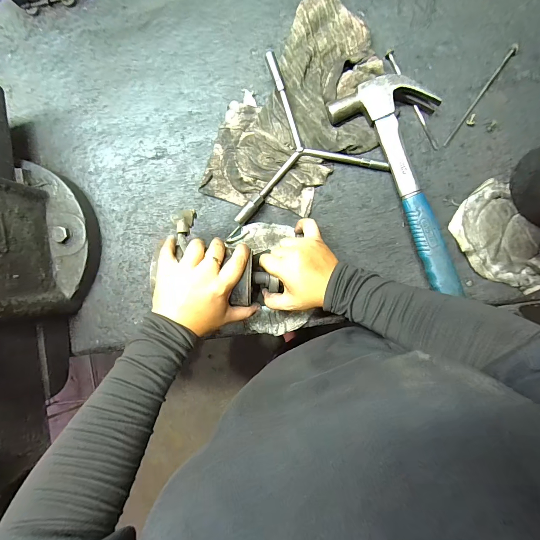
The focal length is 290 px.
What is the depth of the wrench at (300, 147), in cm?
40.4
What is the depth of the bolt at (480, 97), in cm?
38.9
